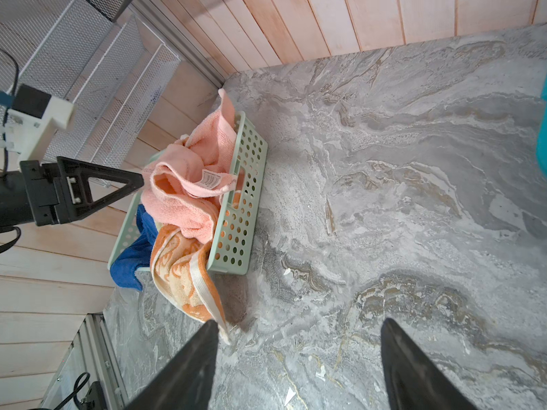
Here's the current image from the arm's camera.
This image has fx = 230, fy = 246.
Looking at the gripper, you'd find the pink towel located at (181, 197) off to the left in this shot.
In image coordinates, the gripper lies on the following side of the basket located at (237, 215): right.
